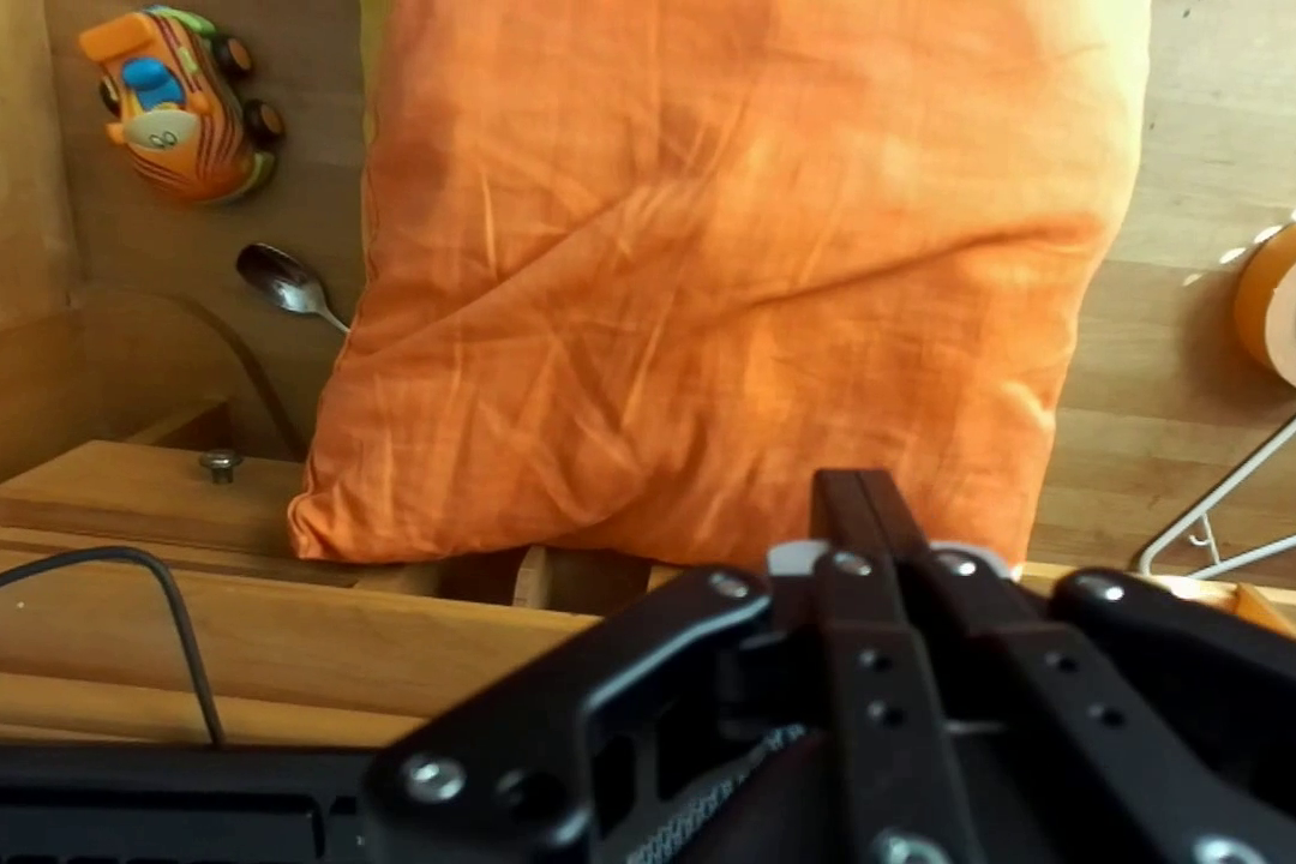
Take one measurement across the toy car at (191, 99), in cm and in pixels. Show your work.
Actual size ≈ 9.8 cm
Opposite edges: (111, 139), (252, 70)
Apparent size = √((252 - 111)² + (139 - 70)²) = 157 px
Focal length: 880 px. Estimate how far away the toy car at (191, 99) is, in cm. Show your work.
Distance from the camera = focal length × actual size / apparent size = 880 × 9.8 / 157 = 54.9 cm
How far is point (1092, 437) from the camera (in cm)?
66.0
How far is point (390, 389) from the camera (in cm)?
41.5
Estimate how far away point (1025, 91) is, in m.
0.38
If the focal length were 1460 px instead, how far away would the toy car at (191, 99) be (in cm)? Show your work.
Distance from the camera = focal length × actual size / apparent size = 1460 × 9.8 / 157 = 91.1 cm
